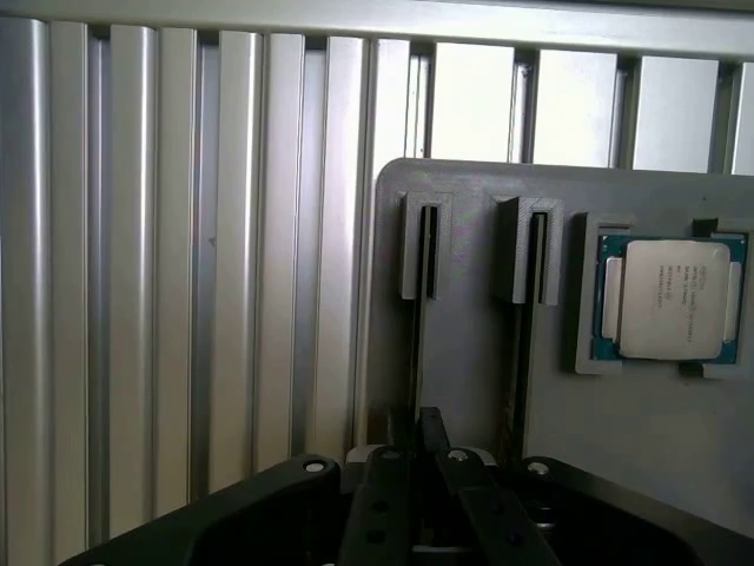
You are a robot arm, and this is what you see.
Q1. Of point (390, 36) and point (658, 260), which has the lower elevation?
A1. Point (390, 36).

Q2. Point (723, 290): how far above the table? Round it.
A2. 2 cm.

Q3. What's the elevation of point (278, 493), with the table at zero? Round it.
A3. 9 cm.

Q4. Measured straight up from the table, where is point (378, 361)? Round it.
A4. 0 cm.

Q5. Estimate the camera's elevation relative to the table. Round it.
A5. 18 cm.

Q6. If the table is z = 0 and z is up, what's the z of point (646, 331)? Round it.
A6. 2 cm.

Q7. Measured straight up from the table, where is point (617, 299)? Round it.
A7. 2 cm.

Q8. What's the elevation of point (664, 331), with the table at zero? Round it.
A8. 2 cm.

